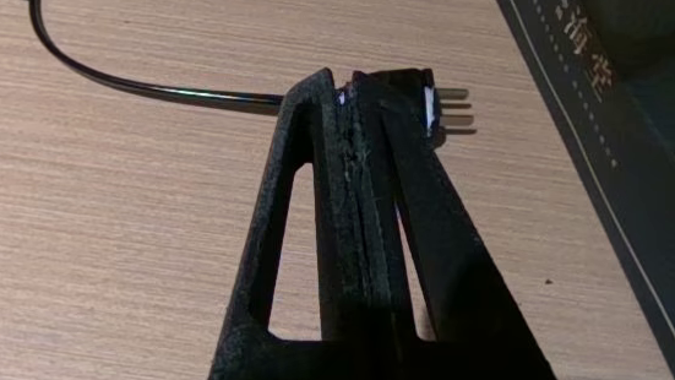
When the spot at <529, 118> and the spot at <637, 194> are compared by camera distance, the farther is the spot at <529, 118>.
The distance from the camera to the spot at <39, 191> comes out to 11.3 inches.
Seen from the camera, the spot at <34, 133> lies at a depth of 11.8 inches.
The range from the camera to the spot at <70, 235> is 11.1 inches.
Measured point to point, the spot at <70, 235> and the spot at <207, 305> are 2.2 inches apart.
